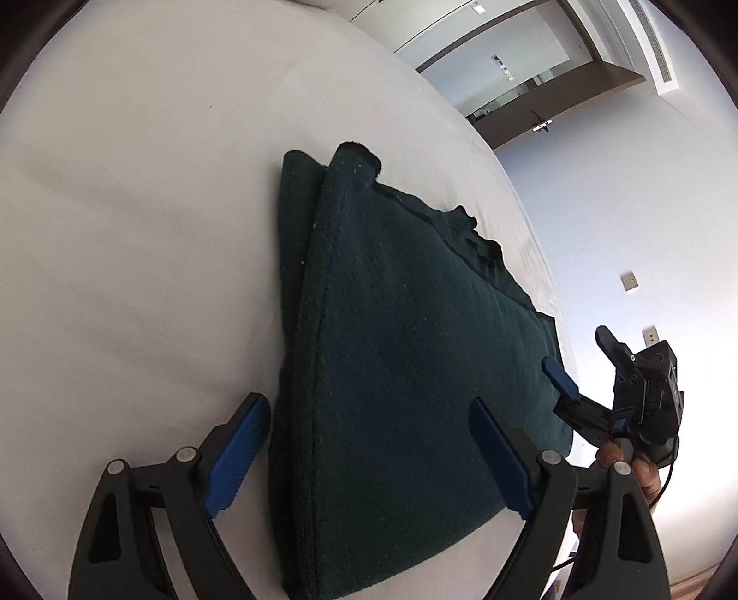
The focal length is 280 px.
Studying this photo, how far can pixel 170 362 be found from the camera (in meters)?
0.086

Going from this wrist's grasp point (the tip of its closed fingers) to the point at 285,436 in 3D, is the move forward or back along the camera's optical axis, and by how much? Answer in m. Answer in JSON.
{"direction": "back", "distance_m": 0.030}

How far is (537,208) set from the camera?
1568 millimetres

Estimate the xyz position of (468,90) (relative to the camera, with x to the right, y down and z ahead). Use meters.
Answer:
(1.187, -2.707, 2.400)

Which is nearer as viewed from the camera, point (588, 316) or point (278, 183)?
point (278, 183)

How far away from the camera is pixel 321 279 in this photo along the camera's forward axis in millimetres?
124

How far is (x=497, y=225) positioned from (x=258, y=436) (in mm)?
554

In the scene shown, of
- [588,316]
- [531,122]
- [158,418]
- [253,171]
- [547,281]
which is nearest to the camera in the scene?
[158,418]

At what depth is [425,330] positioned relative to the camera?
16.8cm

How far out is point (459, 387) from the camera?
17.2cm

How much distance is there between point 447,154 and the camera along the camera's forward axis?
456 mm

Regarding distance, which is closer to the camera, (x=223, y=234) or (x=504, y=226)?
(x=223, y=234)

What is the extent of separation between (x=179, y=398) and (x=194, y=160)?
0.122 metres

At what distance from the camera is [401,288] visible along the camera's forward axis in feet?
0.538

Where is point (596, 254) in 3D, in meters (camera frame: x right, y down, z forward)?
(1.328, -0.373, 1.224)

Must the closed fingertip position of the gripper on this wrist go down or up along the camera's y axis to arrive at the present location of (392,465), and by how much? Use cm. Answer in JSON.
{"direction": "down", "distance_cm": 3.2}

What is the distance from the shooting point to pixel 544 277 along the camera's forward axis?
660mm

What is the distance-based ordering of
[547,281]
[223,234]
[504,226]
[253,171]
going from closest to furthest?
[223,234] → [253,171] → [504,226] → [547,281]

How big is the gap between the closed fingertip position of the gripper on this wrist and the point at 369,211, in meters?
0.108

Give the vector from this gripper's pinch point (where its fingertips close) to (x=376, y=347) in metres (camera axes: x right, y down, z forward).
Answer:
(0.004, -0.021, 0.008)

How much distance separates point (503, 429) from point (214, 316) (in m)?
0.117

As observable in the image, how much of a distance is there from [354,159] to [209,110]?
0.366 ft

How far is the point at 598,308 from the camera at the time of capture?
1171mm

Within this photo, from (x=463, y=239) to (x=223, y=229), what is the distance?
0.826 feet

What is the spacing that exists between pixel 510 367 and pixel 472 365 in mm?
78

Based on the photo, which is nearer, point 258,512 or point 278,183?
point 258,512

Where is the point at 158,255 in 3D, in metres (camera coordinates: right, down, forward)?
(-0.088, -0.026, 0.093)
